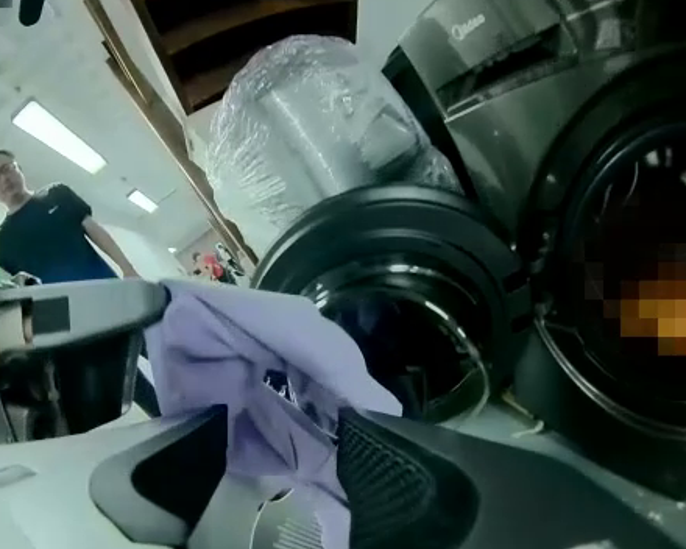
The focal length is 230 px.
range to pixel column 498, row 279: 30.6 centimeters
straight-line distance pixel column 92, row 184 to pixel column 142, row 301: 351.3 centimeters
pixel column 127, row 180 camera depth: 231.5 centimeters
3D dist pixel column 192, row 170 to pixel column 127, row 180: 254.7 centimeters
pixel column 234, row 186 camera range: 61.3 centimeters
